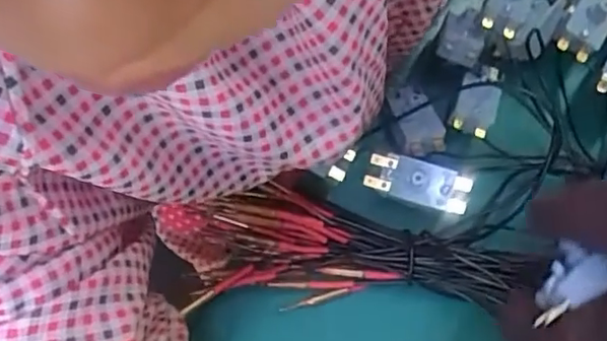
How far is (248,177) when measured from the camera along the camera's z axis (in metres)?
0.35

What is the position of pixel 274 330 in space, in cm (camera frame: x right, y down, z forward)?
(-1.9, 10.6, 40.9)

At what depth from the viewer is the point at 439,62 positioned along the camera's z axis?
1.433 feet

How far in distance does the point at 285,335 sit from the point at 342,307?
43 mm

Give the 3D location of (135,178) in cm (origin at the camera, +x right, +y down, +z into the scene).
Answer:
(-7.5, 0.3, 27.7)

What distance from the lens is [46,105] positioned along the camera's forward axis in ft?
0.78

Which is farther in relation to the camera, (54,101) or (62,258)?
(62,258)

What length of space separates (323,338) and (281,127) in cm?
17.7

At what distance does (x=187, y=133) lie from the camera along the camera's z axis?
306 millimetres

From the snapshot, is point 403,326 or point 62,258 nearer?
point 62,258

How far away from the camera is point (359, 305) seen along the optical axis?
0.42m

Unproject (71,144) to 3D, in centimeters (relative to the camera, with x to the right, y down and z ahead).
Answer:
(-9.1, -1.0, 24.2)

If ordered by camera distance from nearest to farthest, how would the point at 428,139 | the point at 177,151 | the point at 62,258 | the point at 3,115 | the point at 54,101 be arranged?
1. the point at 3,115
2. the point at 54,101
3. the point at 62,258
4. the point at 177,151
5. the point at 428,139

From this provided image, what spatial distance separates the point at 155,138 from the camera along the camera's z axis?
0.964 feet

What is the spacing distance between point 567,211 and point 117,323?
207 millimetres

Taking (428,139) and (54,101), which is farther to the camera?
(428,139)

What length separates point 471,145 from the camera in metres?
0.43

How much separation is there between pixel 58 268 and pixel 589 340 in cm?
21.7

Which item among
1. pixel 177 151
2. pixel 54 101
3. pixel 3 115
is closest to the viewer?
pixel 3 115

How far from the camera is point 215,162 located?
0.33 metres

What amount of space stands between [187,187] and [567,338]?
7.35 inches

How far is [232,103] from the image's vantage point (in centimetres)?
27.5

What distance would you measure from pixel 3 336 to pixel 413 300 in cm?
25.8
